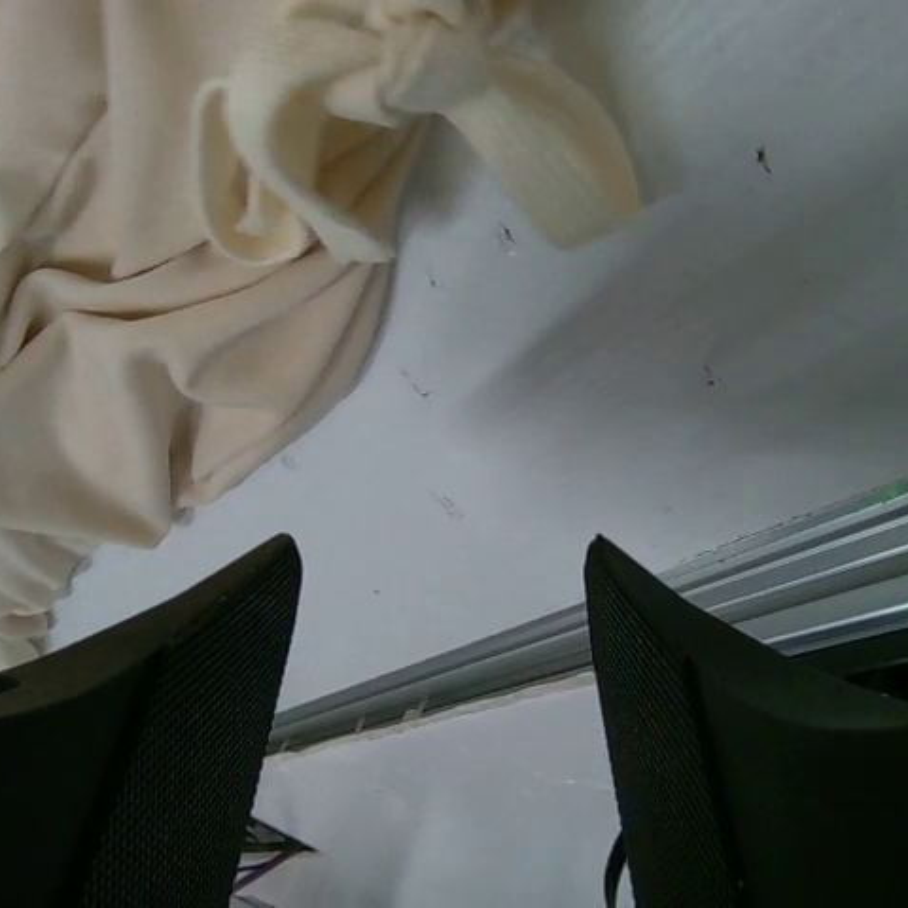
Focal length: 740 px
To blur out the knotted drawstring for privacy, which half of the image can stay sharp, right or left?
Right.

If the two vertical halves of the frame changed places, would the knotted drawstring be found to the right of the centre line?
Yes.

